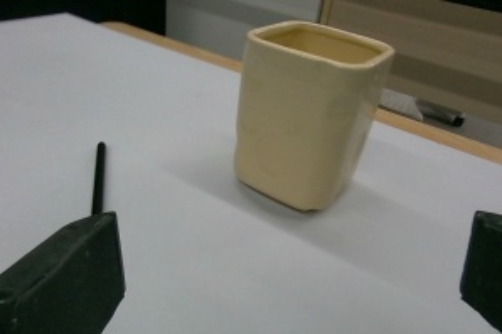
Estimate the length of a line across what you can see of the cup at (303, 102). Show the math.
Real span: about 13.2 cm
Opposite edges: (276, 200), (326, 25)
Span in the image = sqrt((326 - 276)^2 + (200 - 25)^2) = 182 px
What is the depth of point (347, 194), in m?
0.294
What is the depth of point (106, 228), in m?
0.083
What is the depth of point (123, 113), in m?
0.353
